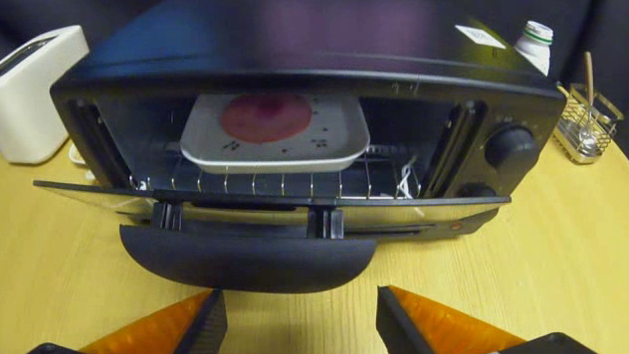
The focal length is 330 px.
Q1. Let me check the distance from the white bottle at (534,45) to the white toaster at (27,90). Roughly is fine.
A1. Roughly 673 millimetres

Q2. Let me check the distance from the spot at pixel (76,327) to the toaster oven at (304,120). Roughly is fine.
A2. Roughly 291 millimetres

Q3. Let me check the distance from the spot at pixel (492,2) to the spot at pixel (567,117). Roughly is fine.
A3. Roughly 432 millimetres

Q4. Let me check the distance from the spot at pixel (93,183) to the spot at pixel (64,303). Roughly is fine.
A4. Roughly 165 millimetres

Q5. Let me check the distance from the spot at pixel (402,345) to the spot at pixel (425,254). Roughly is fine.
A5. Roughly 167 millimetres

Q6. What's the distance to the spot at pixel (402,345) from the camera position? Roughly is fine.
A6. Roughly 107 millimetres

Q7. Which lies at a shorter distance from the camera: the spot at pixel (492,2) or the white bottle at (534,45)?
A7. The white bottle at (534,45)

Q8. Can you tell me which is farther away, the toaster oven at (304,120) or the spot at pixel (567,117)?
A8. The spot at pixel (567,117)

